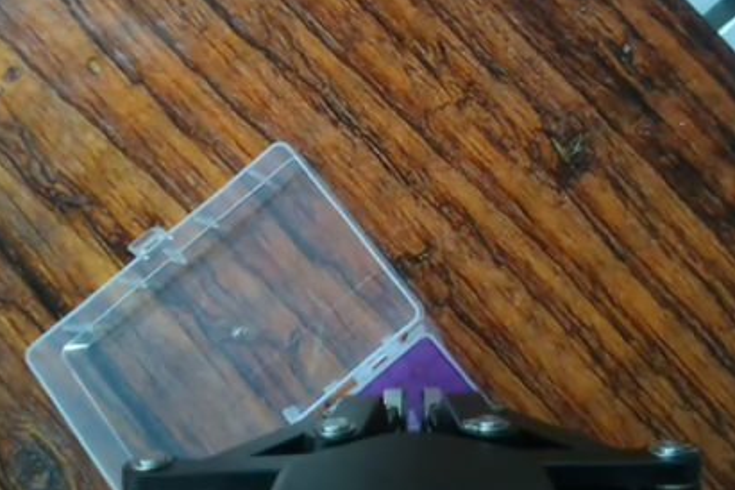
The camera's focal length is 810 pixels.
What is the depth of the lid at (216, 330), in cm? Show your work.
Physical span: about 13.5 cm
Opposite edges: (74, 430), (360, 230)
Span in pixels = sqrt((360 - 74)^2 + (430 - 230)^2) = 349 px
Depth = focal length * physical span / span in pixels = 810 * 13.5 / 349 = 31.3 cm
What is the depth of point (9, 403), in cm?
32.3
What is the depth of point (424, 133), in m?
0.326
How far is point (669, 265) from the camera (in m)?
0.325
